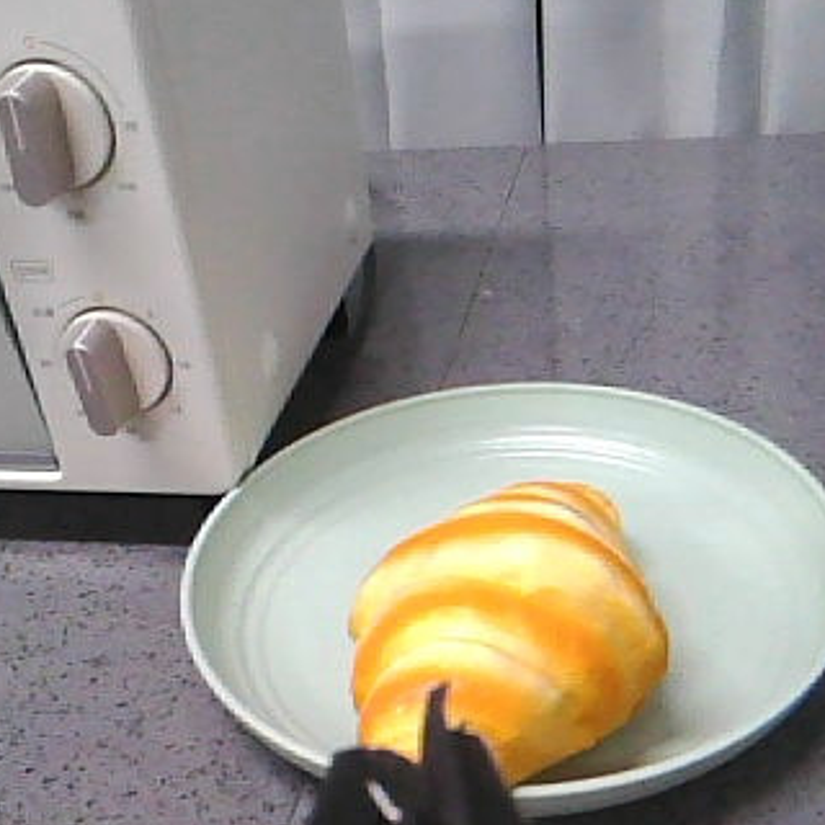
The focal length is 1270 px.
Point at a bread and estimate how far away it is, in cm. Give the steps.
Position in the image: (514, 601)
Edges: (358, 710), (637, 571)
Apparent size = √((637 − 358)² + (710 − 571)²) = 312 px
True size ≈ 7.7 cm
Depth = focal length × true size / apparent size = 1270 × 7.7 / 312 = 31.3 cm
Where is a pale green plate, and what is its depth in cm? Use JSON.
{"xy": [743, 547], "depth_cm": 39.4}
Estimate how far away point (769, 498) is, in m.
0.40
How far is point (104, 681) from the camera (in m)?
0.39
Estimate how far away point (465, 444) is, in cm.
45.1
